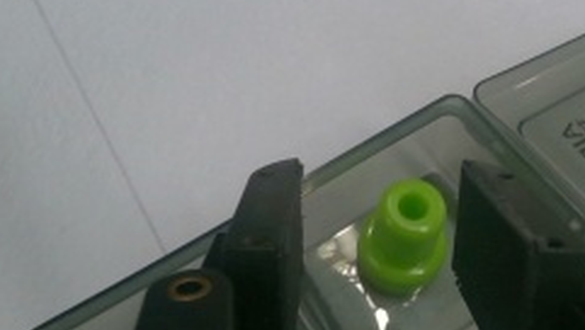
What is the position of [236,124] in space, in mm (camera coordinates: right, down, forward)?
(-20, -15, 200)

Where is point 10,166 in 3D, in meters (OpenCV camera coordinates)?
(-0.102, 0.001, 0.199)

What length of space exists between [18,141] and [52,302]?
67 millimetres

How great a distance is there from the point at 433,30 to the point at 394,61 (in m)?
0.023

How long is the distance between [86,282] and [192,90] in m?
0.081

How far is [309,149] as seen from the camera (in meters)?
0.191

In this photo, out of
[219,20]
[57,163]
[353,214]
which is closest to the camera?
[353,214]

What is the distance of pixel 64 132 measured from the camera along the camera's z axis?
205mm

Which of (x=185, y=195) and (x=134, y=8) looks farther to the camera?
(x=134, y=8)

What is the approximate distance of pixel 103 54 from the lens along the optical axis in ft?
0.732

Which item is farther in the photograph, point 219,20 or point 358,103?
point 219,20

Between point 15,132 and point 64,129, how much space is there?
19 mm

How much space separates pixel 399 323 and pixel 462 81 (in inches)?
3.84

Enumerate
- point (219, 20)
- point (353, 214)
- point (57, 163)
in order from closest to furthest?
point (353, 214) → point (57, 163) → point (219, 20)

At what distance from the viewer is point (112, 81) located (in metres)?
0.216

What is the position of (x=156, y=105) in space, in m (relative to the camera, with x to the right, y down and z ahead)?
(-0.052, -0.023, 0.208)

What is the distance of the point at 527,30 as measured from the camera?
0.689ft

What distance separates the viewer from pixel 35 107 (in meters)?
0.212

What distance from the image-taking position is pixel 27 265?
0.179m

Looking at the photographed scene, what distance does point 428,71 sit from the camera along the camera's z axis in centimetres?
20.4

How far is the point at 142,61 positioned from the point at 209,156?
0.056 meters

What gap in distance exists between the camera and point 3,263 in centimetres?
18.0

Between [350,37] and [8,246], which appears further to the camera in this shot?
[350,37]
